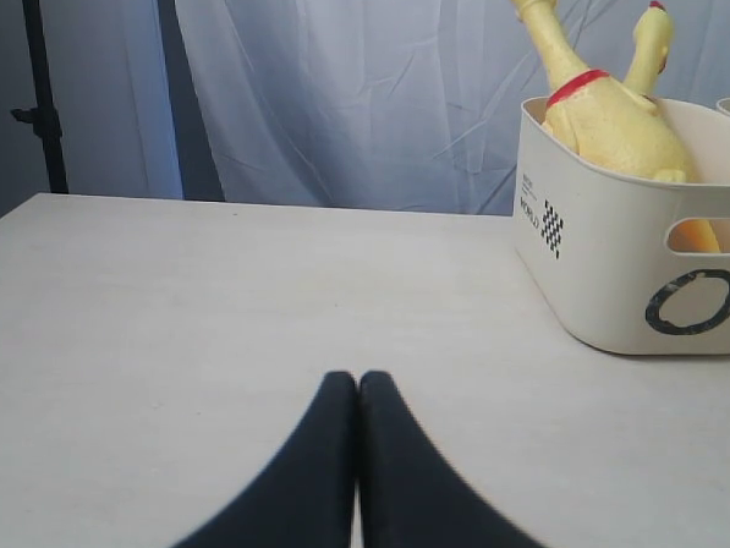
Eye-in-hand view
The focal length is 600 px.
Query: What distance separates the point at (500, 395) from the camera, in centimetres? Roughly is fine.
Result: 42 cm
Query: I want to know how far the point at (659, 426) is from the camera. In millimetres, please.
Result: 401 mm
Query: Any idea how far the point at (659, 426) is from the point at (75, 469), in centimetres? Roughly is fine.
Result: 36 cm
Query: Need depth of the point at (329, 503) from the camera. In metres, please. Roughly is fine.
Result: 0.07 m
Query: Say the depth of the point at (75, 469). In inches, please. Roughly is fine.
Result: 14 in
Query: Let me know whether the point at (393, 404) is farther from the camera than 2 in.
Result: yep
